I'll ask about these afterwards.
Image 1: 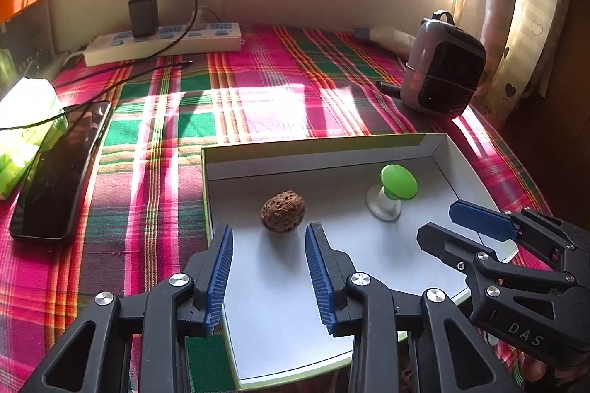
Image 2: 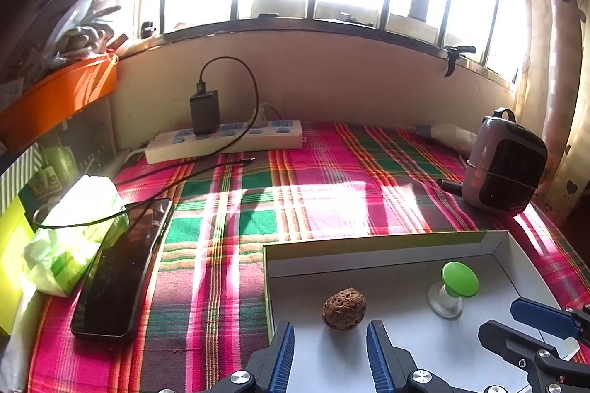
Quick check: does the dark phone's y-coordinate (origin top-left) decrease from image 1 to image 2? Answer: No.
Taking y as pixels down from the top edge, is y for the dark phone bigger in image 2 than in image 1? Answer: Yes.
